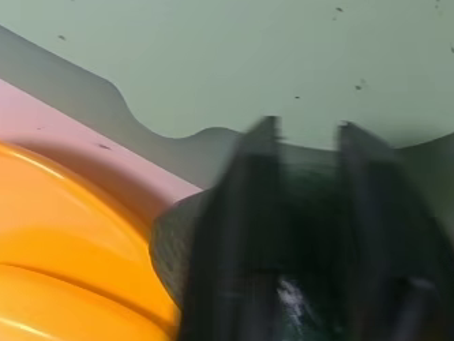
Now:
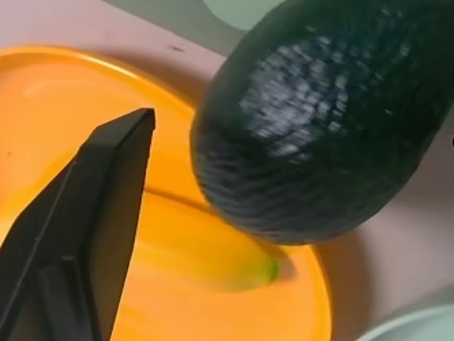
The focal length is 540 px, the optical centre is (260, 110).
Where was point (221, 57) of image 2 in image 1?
[143, 160]
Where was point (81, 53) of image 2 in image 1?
[7, 148]
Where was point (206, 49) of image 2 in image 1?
[129, 151]
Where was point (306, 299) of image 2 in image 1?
out of view
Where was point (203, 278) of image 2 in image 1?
out of view
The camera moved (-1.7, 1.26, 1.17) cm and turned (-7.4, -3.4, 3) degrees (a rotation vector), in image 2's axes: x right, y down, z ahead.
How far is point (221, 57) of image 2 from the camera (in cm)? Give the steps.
Match in image 1: (143, 160)
Lens distortion: small
Corrected for the turn = (143, 160) rotated by (7.4, 3.4, -3) degrees = (178, 95)
Shift in x = 178 - 221 = -43 px
Pixels from centre = 178 - 260 = -82 px
Depth = (focal length × move right - pixels from centre × move ahead) / shift = (540 × (-1.7) - (-82) × 1.17) / (-43) = (-918 - (-95.94)) / (-43) = -822.06 / (-43) = 19.1 cm
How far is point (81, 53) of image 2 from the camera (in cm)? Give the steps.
Match in image 1: (7, 148)
Lens distortion: small
Corrected for the turn = (7, 148) rotated by (7.4, 3.4, -3) degrees = (46, 90)
Shift in y = 90 - 53 = 37 px
Pixels from centre = 90 - 110 = -20 px
Depth = (focal length × move down - pixels from centre × move ahead) / shift = (540 × 1.26 - (-20) × 1.17) / 37 = (680.4 - (-23.4)) / 37 = 703.8 / 37 = 19.0 cm
